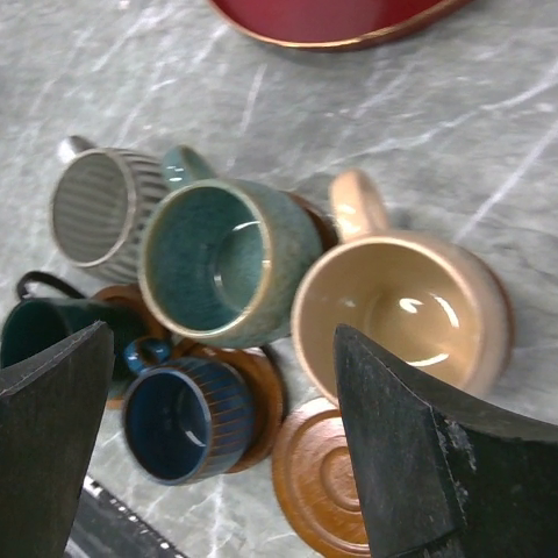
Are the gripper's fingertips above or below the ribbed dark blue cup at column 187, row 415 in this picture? In the picture, the gripper's fingertips are above the ribbed dark blue cup at column 187, row 415.
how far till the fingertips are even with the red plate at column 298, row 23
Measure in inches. About 11.1 in along the axis.
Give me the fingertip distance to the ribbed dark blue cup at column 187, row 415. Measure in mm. About 227 mm.
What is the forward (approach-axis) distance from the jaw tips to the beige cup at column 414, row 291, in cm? 9.3 cm ahead.
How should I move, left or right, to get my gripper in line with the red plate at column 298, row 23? The red plate at column 298, row 23? right.
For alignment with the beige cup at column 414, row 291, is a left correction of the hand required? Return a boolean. false
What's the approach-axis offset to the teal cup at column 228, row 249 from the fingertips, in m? About 0.152 m.
